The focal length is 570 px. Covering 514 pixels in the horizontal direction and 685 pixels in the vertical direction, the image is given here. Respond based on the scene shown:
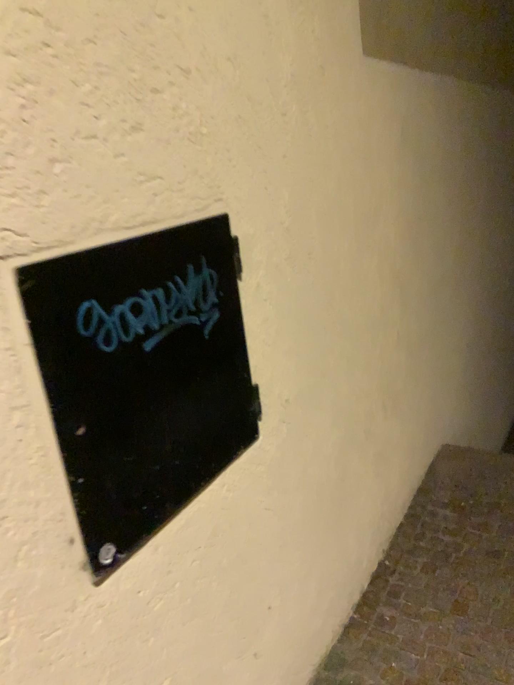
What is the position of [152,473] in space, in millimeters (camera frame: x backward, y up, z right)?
(-1010, -245, -182)

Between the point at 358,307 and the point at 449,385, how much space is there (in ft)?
4.55

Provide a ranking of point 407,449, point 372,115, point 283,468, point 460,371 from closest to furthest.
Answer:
point 283,468, point 372,115, point 407,449, point 460,371

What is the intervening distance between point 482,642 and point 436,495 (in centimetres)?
75

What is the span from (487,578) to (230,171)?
5.22 feet

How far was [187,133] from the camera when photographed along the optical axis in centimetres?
105

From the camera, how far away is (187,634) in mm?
1134

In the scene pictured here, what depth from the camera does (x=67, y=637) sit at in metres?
0.88

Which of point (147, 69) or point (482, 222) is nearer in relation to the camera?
point (147, 69)

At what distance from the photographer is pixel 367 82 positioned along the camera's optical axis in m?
1.87

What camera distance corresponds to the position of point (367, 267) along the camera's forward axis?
187cm

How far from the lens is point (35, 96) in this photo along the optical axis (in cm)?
77

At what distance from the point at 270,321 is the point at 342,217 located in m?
0.51

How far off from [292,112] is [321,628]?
1.43m

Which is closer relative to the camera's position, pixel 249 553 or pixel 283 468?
pixel 249 553

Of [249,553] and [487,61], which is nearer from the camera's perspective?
[249,553]

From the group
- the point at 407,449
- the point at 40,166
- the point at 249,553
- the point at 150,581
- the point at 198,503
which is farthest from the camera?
the point at 407,449

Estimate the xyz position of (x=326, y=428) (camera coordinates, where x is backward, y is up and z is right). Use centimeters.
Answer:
(-162, -26, 20)

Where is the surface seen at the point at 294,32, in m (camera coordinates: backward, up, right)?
(-1.39, 0.74, 0.09)

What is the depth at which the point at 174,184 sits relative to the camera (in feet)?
3.37

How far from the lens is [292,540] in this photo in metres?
1.49

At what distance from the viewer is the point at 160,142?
3.24 feet

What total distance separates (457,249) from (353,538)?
1779 millimetres
